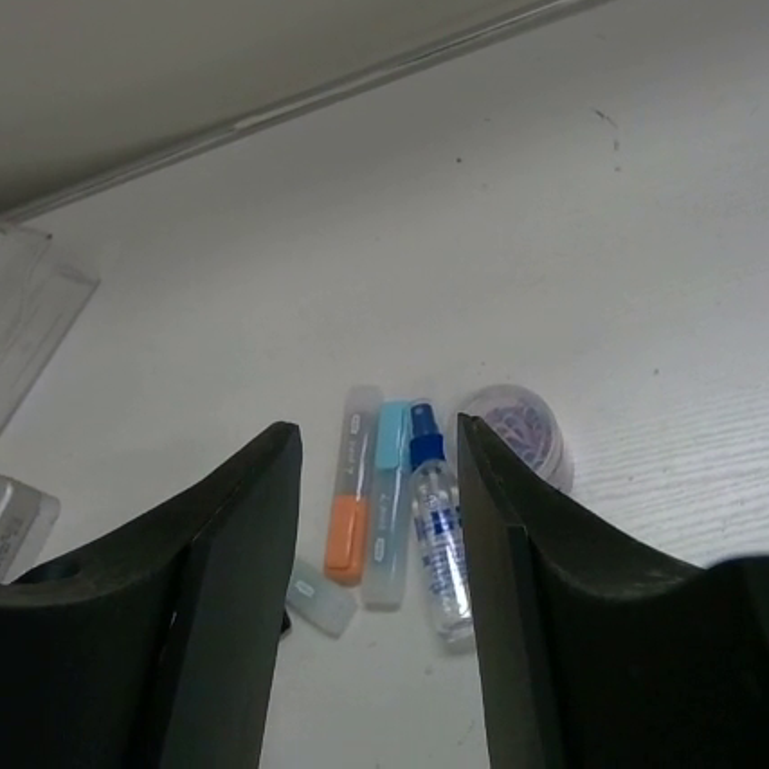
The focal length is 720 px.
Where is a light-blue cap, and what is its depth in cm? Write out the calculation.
Location: (393, 413)
Edge pixels: (389, 471), (393, 402)
Size in pixels = √((393 − 389)² + (471 − 402)²) = 69 px
Actual size ≈ 4.2 cm
Distance from the camera = focal length × actual size ÷ size in pixels = 720 × 4.2 ÷ 69 = 43.8 cm
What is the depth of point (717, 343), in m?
0.395
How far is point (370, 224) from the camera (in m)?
0.529
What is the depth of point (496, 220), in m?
0.489
